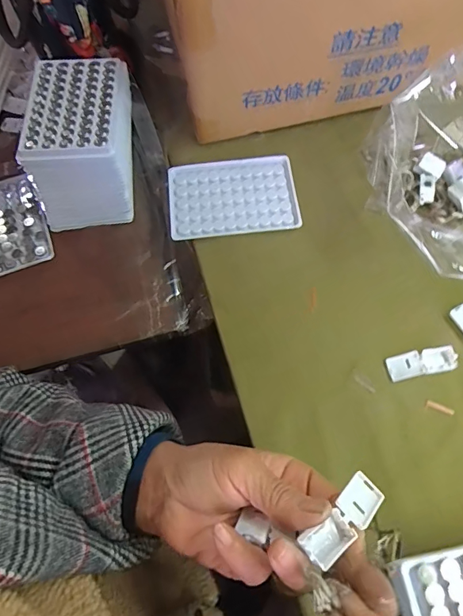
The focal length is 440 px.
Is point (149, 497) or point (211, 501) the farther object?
point (149, 497)

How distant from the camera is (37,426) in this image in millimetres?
335

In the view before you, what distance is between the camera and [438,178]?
43.9 centimetres

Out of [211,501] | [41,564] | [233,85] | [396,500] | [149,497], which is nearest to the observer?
[41,564]

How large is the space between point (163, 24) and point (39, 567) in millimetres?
605

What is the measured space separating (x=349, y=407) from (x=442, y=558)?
4.59 inches

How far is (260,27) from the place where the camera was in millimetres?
376

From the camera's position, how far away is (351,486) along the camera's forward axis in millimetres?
246

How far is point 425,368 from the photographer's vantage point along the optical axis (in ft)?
1.215

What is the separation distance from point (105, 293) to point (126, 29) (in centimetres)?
34.7

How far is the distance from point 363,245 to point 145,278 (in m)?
0.227

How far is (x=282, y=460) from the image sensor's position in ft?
0.943

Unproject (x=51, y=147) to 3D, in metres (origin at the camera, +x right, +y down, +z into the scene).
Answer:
(-0.165, -0.147, 0.399)

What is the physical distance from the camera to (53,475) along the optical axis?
0.301 m

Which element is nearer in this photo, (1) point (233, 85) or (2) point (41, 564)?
(2) point (41, 564)

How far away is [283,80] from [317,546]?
1.315 ft

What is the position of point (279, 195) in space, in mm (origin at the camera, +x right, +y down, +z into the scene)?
(50, -116, 451)

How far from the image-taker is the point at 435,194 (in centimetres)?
43.7

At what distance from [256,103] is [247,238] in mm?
142

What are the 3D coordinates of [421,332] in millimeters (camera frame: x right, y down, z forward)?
(168, 22, 389)

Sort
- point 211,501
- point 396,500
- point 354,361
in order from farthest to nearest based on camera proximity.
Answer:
point 354,361 > point 396,500 > point 211,501

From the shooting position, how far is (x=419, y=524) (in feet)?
1.064

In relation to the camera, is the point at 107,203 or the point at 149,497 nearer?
the point at 149,497
